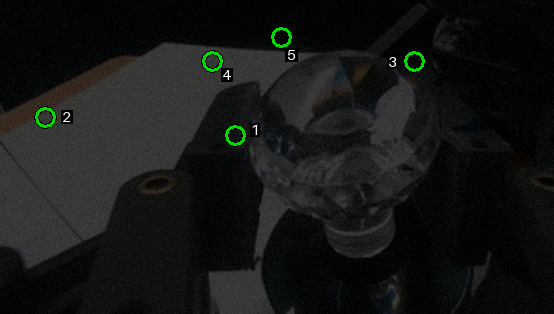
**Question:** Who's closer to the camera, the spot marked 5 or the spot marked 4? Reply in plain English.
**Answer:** Should be the spot marked 4.

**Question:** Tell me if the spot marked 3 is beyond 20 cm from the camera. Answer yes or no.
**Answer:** no

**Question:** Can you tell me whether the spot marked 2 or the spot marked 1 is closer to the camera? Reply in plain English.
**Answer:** Looks like the spot marked 1.

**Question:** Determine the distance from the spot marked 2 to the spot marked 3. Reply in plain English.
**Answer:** Close to 42.0 cm.

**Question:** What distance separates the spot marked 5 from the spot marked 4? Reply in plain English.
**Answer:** It's about 72.1 cm.

